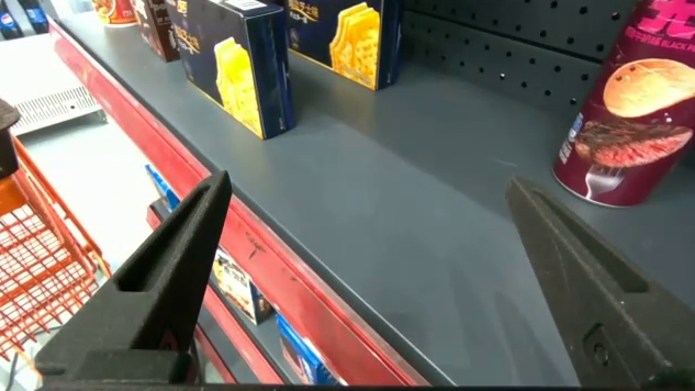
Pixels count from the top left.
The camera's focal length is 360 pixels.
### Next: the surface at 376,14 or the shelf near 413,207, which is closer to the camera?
The shelf near 413,207.

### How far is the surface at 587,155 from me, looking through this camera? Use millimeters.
About 271 mm.

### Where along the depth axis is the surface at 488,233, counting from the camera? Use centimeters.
About 26.1 cm.

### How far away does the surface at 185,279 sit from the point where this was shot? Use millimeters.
About 86 mm.

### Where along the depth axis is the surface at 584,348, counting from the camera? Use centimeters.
About 8.4 cm.

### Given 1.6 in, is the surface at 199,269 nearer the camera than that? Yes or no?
No.

